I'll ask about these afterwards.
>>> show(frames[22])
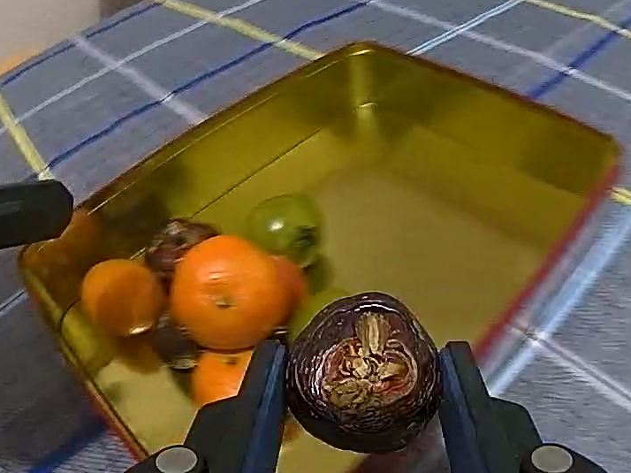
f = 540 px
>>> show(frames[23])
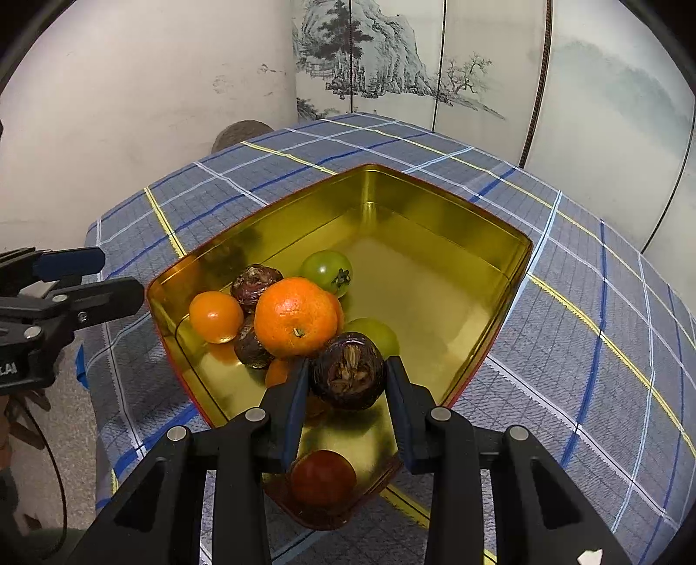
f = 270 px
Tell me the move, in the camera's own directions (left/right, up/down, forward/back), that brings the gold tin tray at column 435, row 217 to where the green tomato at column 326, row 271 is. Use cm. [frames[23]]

left 9.6 cm, down 5.8 cm and back 6.4 cm

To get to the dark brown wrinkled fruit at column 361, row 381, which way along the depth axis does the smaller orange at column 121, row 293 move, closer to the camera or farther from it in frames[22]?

closer

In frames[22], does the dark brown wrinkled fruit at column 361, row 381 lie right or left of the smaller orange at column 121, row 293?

right

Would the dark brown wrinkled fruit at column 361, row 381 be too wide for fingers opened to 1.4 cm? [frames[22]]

yes

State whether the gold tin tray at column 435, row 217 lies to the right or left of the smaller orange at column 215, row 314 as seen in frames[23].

right

